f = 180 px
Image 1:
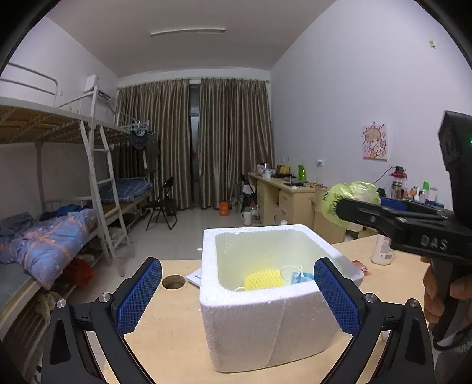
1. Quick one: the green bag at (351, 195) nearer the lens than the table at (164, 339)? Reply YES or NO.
YES
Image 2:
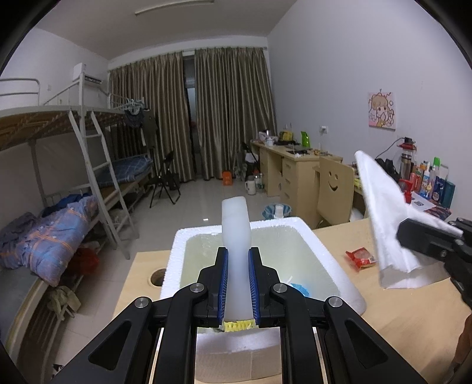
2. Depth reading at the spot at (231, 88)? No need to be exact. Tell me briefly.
Approximately 2.9 meters.
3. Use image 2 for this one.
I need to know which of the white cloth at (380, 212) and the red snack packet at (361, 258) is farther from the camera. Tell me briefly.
Farther: the red snack packet
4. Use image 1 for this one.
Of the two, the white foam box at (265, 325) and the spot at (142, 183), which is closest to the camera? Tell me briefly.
The white foam box at (265, 325), by the look of it.
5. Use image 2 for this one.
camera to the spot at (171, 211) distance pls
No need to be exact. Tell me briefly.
Estimated at 2.4 meters.
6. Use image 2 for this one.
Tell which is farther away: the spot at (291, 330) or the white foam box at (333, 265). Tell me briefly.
The more distant is the white foam box at (333, 265).
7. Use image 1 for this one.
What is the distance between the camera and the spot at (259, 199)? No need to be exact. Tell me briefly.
That's 2.8 meters.
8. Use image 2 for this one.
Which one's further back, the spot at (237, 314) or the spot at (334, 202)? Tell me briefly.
The spot at (334, 202), by depth.
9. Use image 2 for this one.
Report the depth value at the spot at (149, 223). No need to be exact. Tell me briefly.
That's 2.1 meters.
